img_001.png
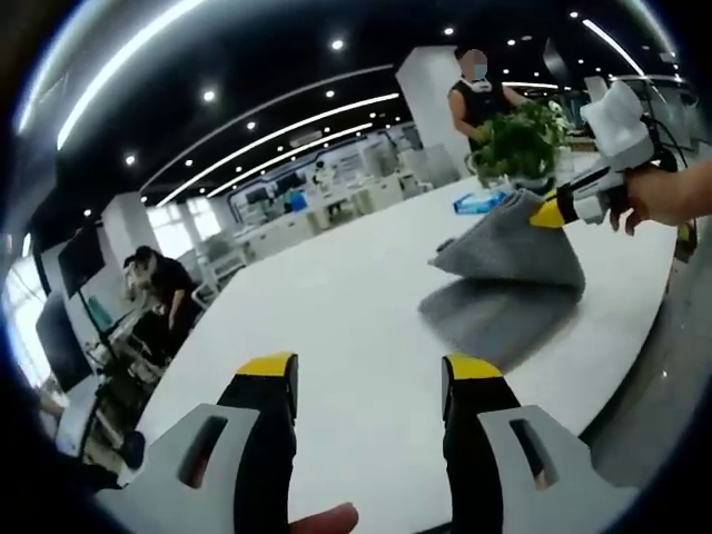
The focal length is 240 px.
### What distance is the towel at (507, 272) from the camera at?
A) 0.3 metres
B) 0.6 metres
A)

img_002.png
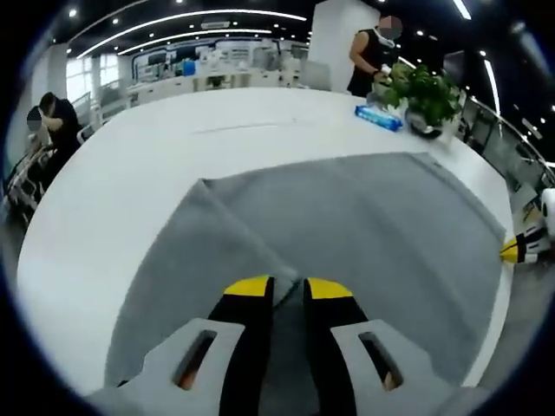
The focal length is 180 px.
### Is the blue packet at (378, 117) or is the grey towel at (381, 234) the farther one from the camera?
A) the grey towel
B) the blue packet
B)

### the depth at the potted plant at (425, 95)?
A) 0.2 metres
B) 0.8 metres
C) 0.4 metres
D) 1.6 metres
C)

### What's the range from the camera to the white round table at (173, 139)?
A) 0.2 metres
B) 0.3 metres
B)

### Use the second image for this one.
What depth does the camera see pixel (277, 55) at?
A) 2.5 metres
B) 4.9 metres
A)

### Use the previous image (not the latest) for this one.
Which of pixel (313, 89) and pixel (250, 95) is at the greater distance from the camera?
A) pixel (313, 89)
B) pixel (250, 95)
A)

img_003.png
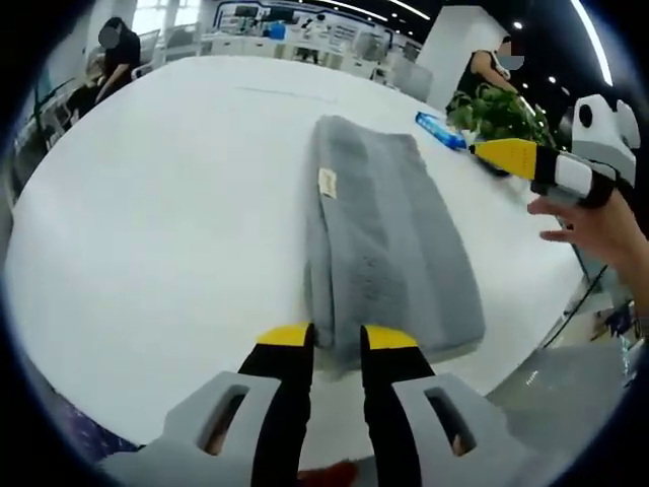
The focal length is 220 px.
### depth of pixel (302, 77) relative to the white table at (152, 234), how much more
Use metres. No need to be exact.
0.4 metres

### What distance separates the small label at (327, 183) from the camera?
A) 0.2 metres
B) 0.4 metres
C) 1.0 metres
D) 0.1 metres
A)

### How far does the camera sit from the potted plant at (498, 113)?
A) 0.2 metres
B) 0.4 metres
B)

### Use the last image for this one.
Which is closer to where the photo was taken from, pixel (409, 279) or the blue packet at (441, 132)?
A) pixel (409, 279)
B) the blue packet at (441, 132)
A)

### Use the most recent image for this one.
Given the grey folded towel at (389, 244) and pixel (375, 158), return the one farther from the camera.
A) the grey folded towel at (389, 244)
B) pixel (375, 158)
B)

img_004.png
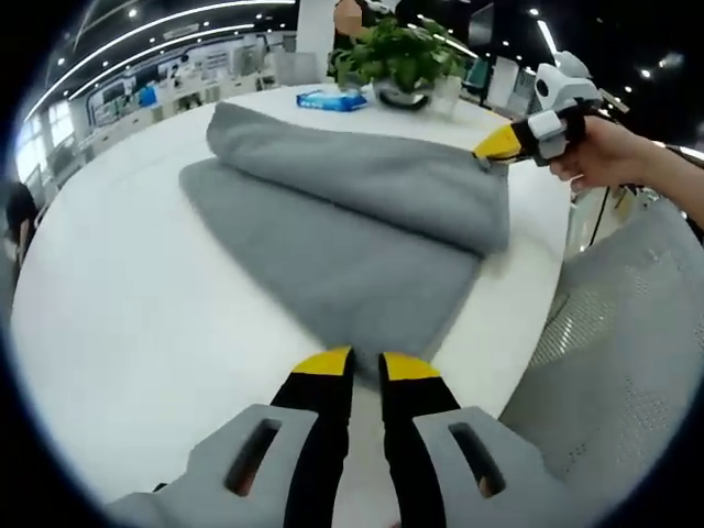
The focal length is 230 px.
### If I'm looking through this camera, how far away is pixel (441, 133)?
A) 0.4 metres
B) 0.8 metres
A)

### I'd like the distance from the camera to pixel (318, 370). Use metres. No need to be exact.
0.1 metres

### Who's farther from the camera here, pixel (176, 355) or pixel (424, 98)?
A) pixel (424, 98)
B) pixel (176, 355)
A)

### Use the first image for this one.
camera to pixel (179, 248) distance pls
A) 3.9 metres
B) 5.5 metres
A)

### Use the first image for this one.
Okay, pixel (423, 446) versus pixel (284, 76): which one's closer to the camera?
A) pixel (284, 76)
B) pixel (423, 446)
B)

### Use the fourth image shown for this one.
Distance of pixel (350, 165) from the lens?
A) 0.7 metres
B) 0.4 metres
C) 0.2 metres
C)

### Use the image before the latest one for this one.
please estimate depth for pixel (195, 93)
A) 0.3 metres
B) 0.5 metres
A)

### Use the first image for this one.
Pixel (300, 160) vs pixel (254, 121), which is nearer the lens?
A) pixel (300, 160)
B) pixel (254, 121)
B)

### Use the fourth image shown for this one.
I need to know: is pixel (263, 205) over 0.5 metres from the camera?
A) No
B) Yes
A)

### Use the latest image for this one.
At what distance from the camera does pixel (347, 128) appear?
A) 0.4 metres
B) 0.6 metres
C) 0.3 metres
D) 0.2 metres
A)

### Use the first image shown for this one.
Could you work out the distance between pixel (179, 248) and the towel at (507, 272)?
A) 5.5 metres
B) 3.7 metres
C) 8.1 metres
A)

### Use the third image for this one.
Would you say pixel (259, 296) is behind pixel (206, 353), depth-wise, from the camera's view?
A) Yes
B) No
A)

